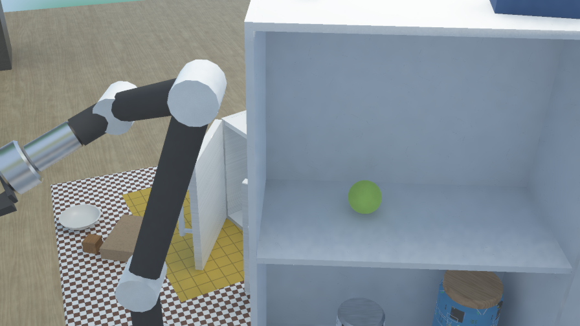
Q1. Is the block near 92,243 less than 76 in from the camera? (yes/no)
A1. Yes

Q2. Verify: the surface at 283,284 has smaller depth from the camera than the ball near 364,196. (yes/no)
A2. No

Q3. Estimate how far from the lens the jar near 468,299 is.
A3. 32.2 in

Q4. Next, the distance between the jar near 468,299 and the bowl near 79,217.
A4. 31.0 in

